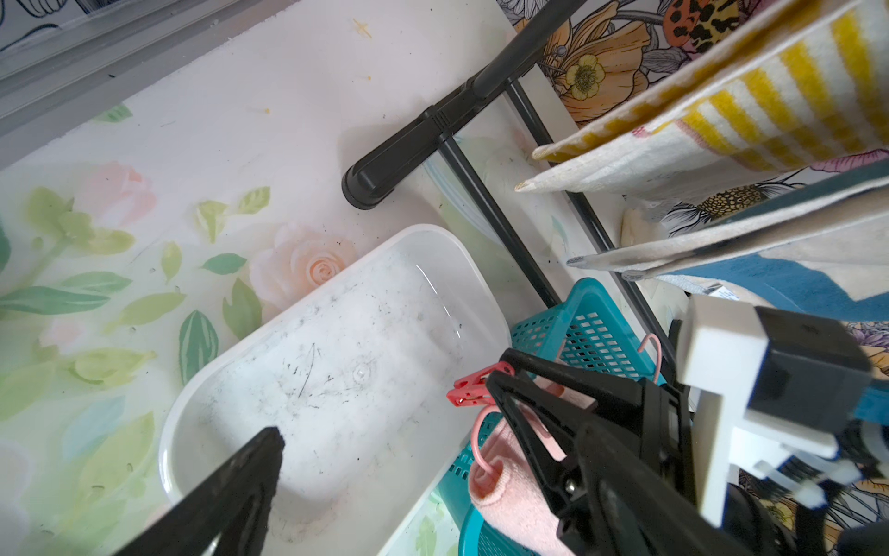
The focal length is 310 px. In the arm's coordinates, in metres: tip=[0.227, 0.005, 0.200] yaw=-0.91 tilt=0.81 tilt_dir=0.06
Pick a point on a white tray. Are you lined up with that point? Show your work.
White tray: pixel (344, 373)
Where the gripper would land if lowered straight down: (316, 370)
Error right in the image ≈ 0.023 m
Error up in the image ≈ -0.004 m
Image right, in the arm's axes = (cos(yaw), sin(yaw)) = (cos(-0.91), sin(-0.91)) = (0.614, -0.790)
Image up, in the arm's axes = (-sin(yaw), cos(yaw)) = (0.790, 0.614)
Move = error right × image right + error up × image up = 0.023 × (0.614, -0.790) + (-0.004) × (0.790, 0.614) = (0.011, -0.021) m
Target = tip + move = (0.227, 0.005) + (0.011, -0.021) = (0.238, -0.016) m
Distance to move = √(0.011² + (-0.021)²) = 0.024 m
Lined up (within 0.02 m)? 0.024 ≥ 0.02, so no
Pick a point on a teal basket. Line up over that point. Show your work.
Teal basket: pixel (581, 331)
Where the gripper would land if lowered straight down: (316, 370)
Error right in the image ≈ 0.275 m
Error up in the image ≈ 0.029 m
Image right, in the arm's axes = (cos(yaw), sin(yaw)) = (cos(-0.91), sin(-0.91)) = (0.614, -0.790)
Image up, in the arm's axes = (-sin(yaw), cos(yaw)) = (0.790, 0.614)
Move = error right × image right + error up × image up = 0.275 × (0.614, -0.790) + 0.029 × (0.790, 0.614) = (0.192, -0.199) m
Target = tip + move = (0.227, 0.005) + (0.192, -0.199) = (0.419, -0.194) m
Distance to move = √(0.192² + (-0.199)²) = 0.277 m
Lined up before moving (within 0.02 m)? 0.277 ≥ 0.02, so no
